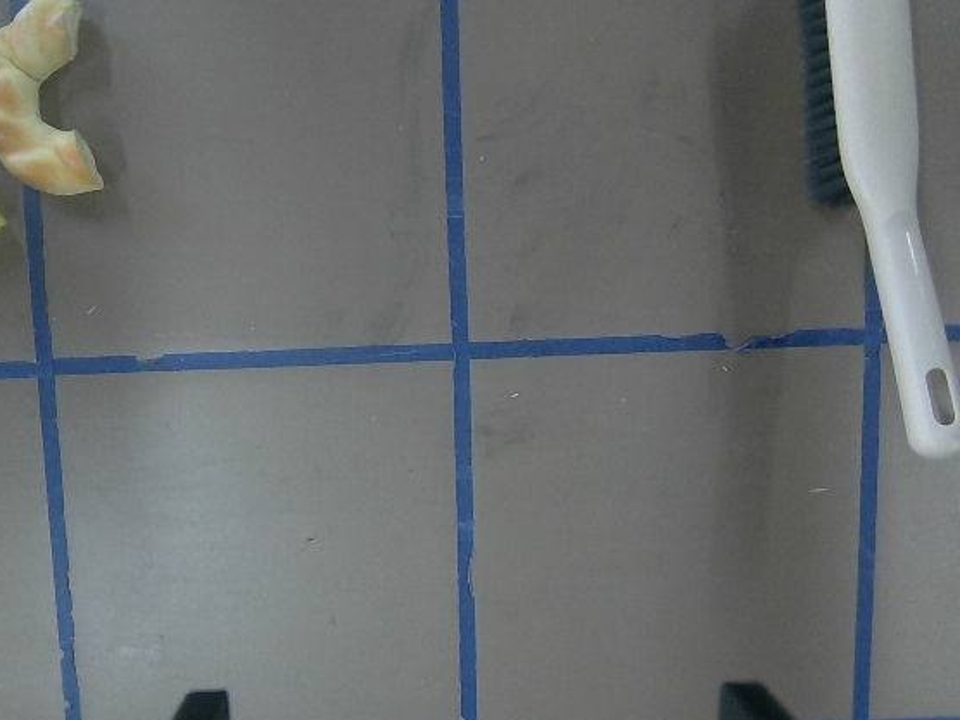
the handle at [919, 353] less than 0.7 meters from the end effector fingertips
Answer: yes
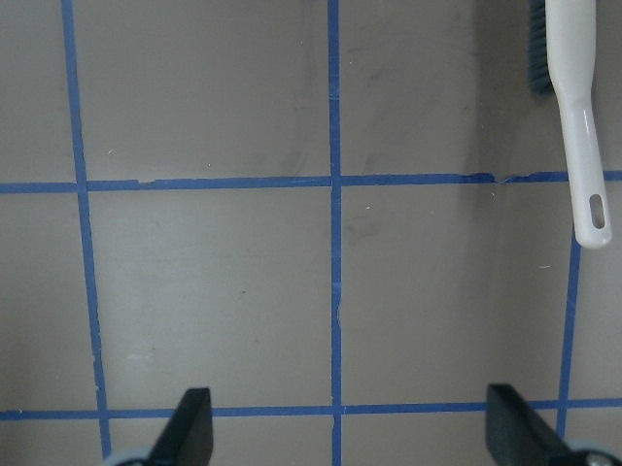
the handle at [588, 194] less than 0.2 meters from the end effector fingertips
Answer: no
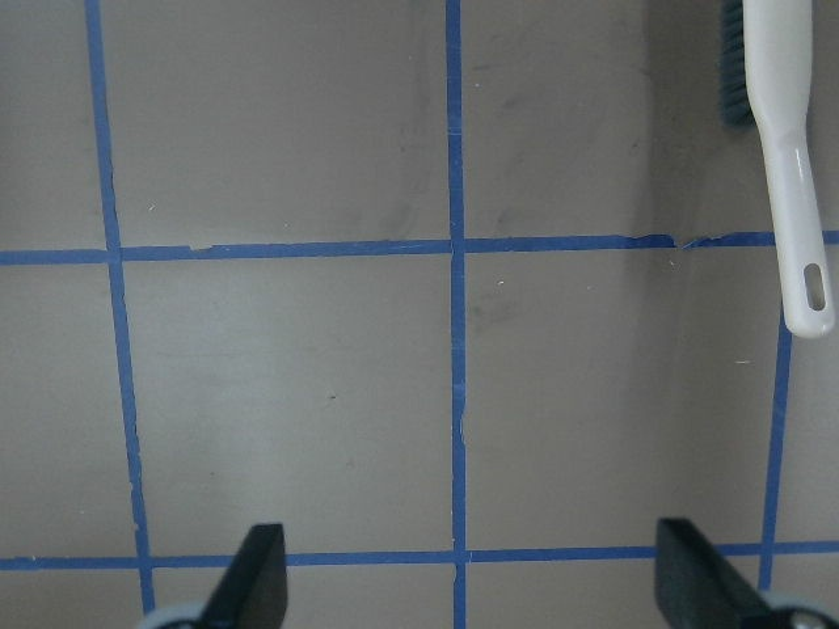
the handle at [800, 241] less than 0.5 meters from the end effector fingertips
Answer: yes
